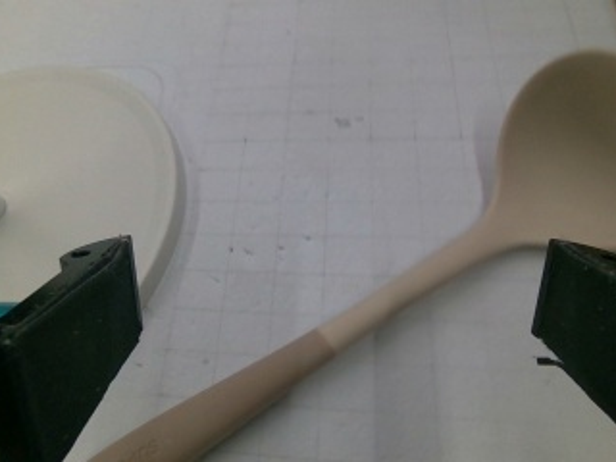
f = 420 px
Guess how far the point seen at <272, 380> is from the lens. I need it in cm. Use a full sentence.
Looking through the camera, the point seen at <272, 380> is about 17.0 centimetres away.
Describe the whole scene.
A beige ladle or large spoon lies diagonally across a white surface marked with a faint grid. A pale disc-like object is partly visible on the left, and dark gripper fingers show at both sides of the view.
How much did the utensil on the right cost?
The photo doesn't show a price, so I can't tell what it cost.
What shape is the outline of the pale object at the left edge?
Round, partly cut off by the edge.
